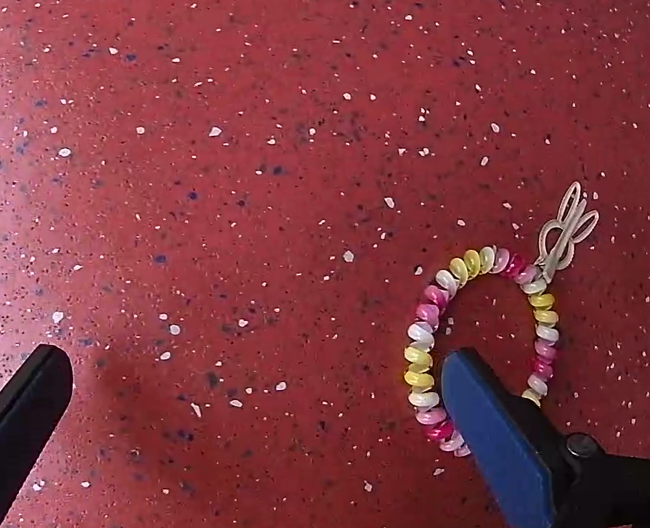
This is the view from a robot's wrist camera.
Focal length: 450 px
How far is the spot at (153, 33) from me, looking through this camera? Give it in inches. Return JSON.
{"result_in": 5.5}
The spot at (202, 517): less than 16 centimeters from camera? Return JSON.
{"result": true}
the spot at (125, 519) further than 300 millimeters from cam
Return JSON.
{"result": false}
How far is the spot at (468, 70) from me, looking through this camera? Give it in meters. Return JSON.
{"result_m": 0.171}
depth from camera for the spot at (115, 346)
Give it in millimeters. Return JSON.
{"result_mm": 122}
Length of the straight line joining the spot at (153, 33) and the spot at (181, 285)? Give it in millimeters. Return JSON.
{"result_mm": 95}
